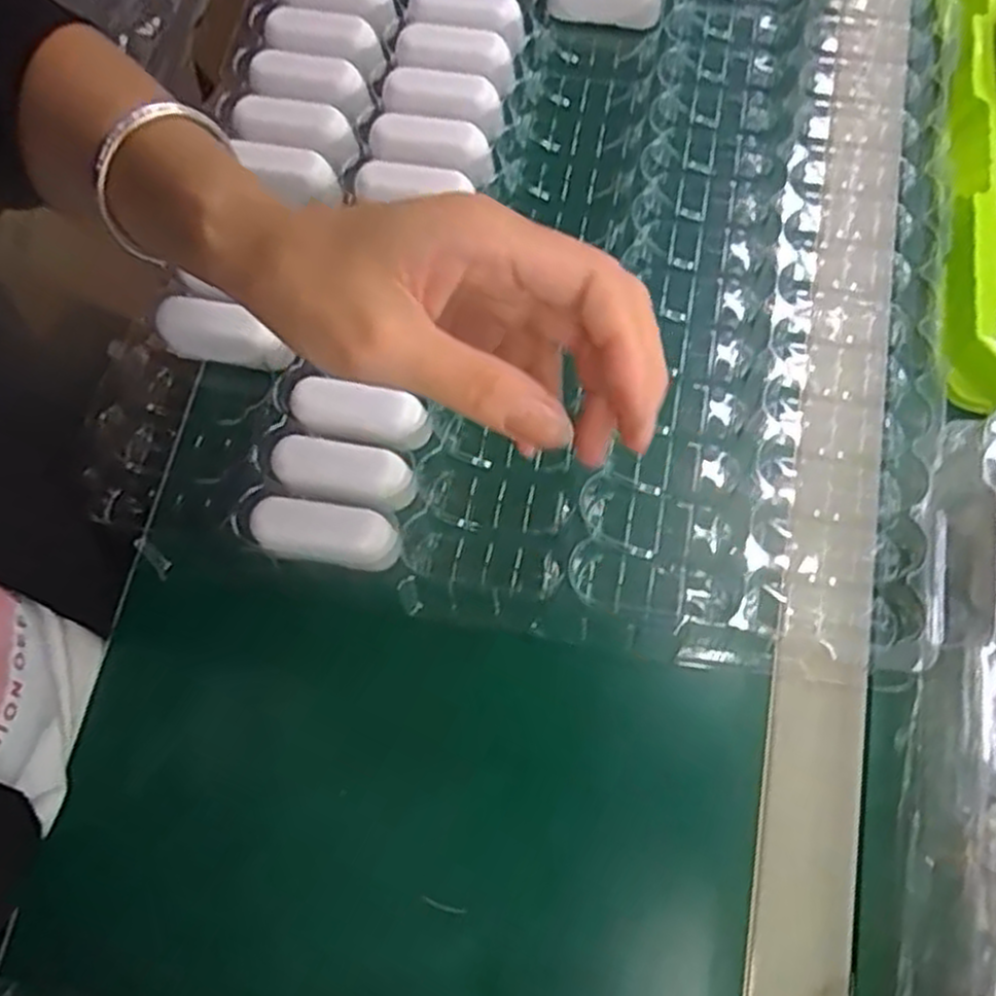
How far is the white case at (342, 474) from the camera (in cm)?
37.3
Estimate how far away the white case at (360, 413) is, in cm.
37.8
